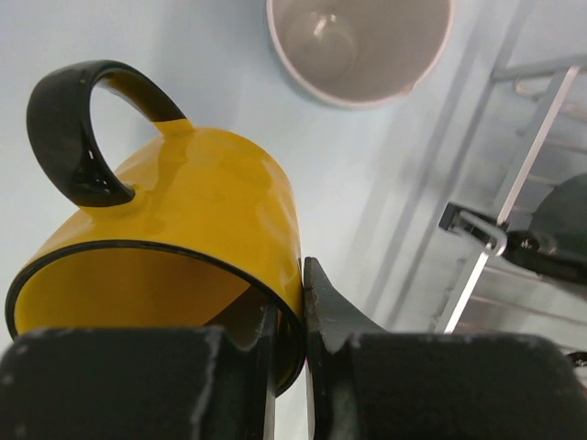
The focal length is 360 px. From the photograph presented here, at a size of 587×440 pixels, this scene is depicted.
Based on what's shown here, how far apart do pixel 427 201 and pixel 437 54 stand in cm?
14.7

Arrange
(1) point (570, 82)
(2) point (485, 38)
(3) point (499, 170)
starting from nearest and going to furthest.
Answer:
(1) point (570, 82) → (2) point (485, 38) → (3) point (499, 170)

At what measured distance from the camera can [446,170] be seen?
0.28 m

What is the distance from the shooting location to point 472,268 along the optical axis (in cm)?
23.3

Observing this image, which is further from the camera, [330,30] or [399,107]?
[399,107]

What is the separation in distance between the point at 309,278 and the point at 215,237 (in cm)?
3.8

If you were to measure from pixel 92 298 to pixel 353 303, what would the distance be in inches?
8.63

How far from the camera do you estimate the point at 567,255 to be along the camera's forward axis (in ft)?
0.71

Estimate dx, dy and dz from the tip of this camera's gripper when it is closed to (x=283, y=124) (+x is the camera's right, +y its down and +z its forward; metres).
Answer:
(-0.007, -0.089, 0.108)

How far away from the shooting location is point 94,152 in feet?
0.26

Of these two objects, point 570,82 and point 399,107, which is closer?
point 570,82

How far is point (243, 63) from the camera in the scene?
0.802ft

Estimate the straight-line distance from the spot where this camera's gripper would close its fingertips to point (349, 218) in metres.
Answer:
0.14

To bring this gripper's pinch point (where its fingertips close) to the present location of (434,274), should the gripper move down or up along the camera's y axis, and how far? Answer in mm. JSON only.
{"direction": "down", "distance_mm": 27}

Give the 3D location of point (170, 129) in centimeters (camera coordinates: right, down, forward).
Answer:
(-4.7, -3.5, 13.3)

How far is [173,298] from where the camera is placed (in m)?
0.15

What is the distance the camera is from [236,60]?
243 millimetres

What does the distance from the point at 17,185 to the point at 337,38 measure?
0.803 feet

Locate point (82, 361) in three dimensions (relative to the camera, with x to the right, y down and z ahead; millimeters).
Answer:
(-20, 13, 33)

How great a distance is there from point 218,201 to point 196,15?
0.19 meters

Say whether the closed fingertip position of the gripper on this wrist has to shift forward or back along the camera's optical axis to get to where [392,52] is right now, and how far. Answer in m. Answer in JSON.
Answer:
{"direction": "forward", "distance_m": 0.049}

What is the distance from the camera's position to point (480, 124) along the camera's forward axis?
27.5 cm

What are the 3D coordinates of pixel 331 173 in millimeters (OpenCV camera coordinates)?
(26, -37, 272)

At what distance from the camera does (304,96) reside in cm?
25.5

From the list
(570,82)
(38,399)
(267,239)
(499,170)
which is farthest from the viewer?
(499,170)

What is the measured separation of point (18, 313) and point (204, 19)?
0.21m

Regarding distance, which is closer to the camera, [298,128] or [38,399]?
[38,399]
